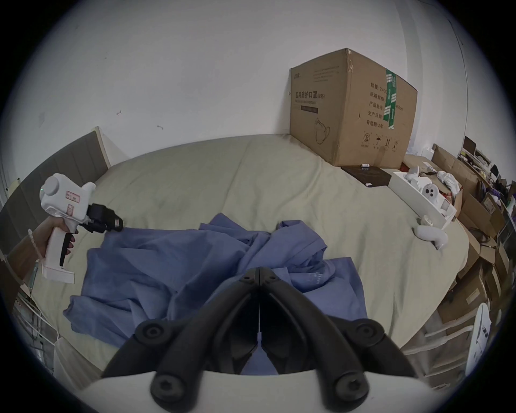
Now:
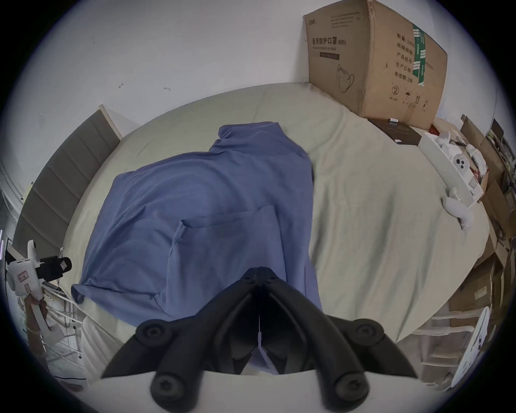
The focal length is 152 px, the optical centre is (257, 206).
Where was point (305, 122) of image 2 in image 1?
[284, 174]
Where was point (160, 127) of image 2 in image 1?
[149, 164]
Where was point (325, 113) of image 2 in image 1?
[302, 164]
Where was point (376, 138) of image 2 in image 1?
[348, 185]
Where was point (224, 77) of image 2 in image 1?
[213, 125]
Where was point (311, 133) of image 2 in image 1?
[289, 184]
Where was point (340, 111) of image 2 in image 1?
[316, 162]
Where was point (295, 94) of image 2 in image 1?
[276, 146]
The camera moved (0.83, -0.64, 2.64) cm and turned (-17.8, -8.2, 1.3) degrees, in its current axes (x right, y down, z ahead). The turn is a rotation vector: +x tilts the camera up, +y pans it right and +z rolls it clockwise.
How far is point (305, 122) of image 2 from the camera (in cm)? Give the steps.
Match in image 1: (284, 174)
Lens distortion: too large to triangulate
Depth ≈ 39.1 cm
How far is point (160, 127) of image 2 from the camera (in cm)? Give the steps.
Match in image 1: (149, 164)
Lens distortion: too large to triangulate
Depth ≈ 62.0 cm
